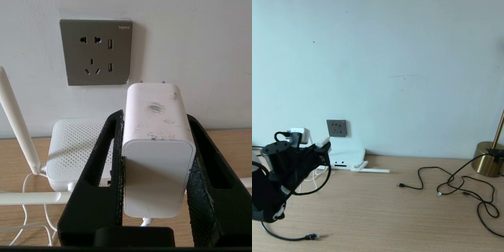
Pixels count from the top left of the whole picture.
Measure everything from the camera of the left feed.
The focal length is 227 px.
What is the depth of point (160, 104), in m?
0.108
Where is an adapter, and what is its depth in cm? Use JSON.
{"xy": [157, 153], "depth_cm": 9.3}
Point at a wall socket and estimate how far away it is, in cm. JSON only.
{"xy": [96, 52], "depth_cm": 28.7}
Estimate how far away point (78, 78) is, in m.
0.309
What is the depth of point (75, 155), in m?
0.310
